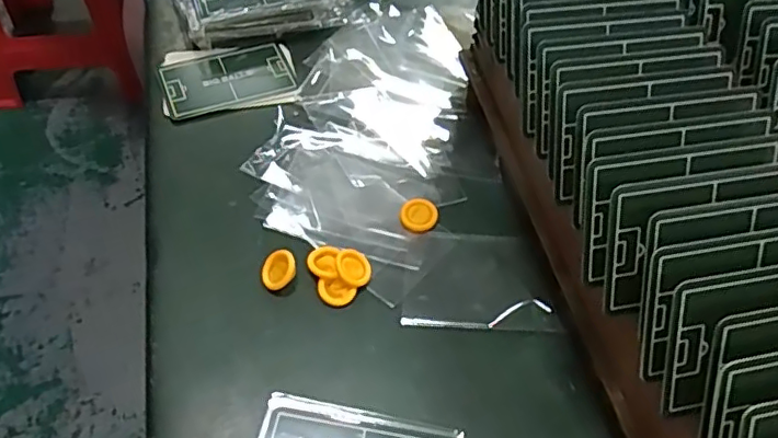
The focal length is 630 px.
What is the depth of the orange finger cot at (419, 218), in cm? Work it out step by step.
Edge pixels: (399, 215), (439, 215)
Real span ≈ 2.2 cm
Apparent span = 439 - 399 = 40 px
Distance = focal length * real span / apparent span = 630 * 2.2 / 40 = 34.6 cm
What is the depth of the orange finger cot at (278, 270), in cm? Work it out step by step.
Edge pixels: (278, 249), (278, 291)
Real span ≈ 2.2 cm
Apparent span = 291 - 249 = 42 px
Distance = focal length * real span / apparent span = 630 * 2.2 / 42 = 33.0 cm
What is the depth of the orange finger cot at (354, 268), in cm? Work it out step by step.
Edge pixels: (354, 249), (354, 287)
Real span ≈ 2.0 cm
Apparent span = 287 - 249 = 38 px
Distance = focal length * real span / apparent span = 630 * 2.0 / 38 = 33.2 cm
